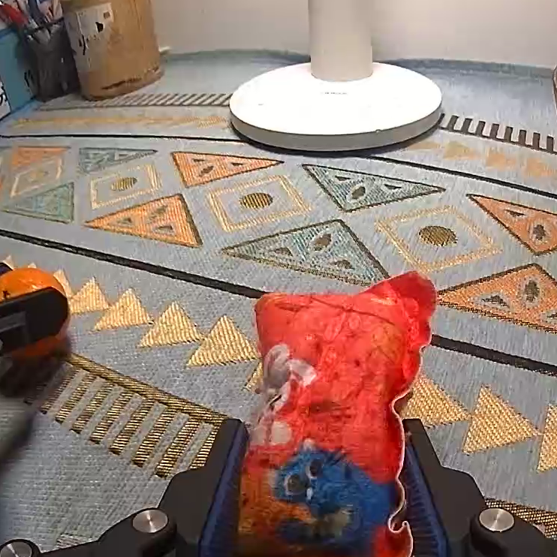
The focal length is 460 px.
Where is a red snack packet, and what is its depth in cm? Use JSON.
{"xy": [320, 491], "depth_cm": 9.7}
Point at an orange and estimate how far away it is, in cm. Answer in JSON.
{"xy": [20, 281], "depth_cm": 15.7}
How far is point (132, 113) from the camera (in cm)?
37.1
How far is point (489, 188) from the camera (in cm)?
24.8
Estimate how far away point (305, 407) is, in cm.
10.7
